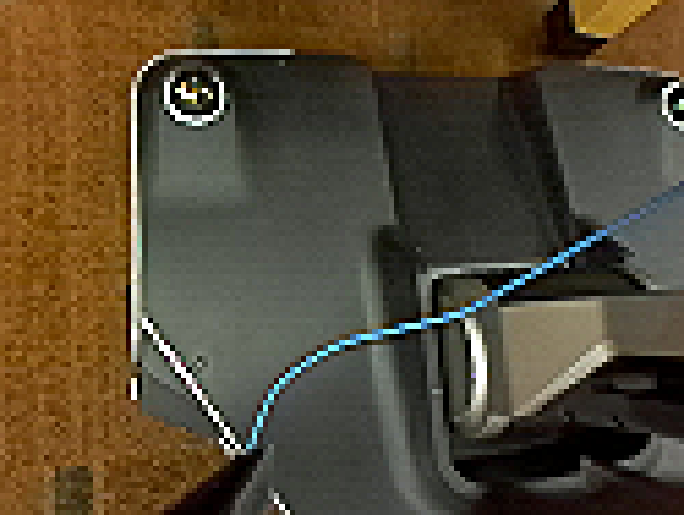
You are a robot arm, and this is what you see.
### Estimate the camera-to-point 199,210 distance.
Approximately 422 mm

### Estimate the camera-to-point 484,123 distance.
Approximately 560 mm

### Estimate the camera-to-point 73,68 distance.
Approximately 695 mm

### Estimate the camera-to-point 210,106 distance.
Approximately 439 mm

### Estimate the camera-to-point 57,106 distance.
Approximately 685 mm

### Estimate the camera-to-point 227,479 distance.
Approximately 110 mm

